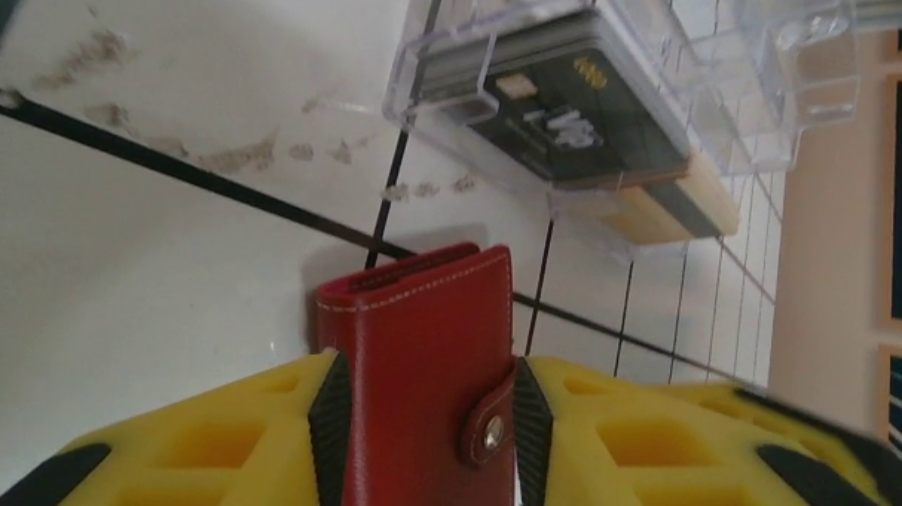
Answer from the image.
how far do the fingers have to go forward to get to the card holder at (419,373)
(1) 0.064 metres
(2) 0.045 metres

(2)

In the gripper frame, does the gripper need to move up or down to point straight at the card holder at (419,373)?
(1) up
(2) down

(2)

